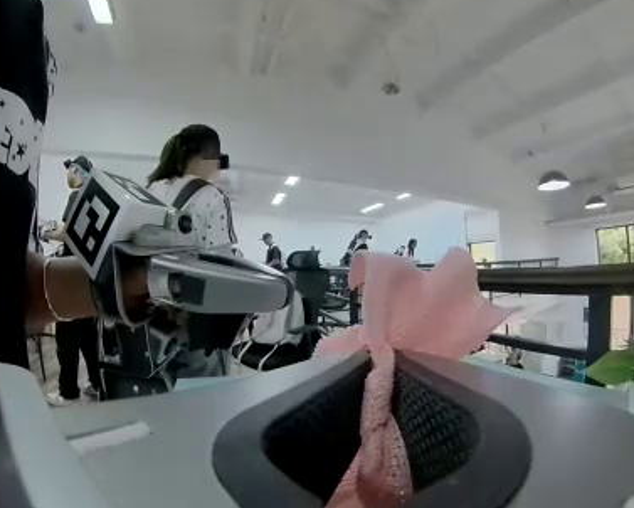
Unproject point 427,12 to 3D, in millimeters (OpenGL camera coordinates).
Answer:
(1103, 2705, -1915)

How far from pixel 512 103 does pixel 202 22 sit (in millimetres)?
4839

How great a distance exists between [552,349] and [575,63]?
174.99 inches

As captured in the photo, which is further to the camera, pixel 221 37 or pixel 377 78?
pixel 377 78

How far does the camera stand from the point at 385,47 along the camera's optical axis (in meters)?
2.527

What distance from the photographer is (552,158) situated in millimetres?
3939

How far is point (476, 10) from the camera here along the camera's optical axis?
1.719 m

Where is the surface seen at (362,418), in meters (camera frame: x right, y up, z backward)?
(0.016, -0.070, -0.100)

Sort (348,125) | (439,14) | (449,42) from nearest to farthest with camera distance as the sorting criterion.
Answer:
(439,14) < (449,42) < (348,125)

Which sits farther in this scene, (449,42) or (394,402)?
(449,42)

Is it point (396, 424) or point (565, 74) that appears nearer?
point (396, 424)

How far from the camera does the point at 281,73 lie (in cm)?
307.6

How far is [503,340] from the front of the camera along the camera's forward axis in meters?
0.695

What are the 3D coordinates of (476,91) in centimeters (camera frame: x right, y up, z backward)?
(249.1, 263.2, -306.0)

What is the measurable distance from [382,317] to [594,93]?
533.8cm

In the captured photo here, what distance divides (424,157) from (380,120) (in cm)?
113.6

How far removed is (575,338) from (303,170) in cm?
809.1

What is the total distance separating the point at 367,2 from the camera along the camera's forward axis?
6.309ft

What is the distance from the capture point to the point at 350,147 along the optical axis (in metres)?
3.733

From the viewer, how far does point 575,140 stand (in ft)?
10.405

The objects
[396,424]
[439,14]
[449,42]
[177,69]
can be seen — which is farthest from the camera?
[177,69]

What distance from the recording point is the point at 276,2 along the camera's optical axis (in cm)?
187.5

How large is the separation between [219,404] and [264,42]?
3475 millimetres
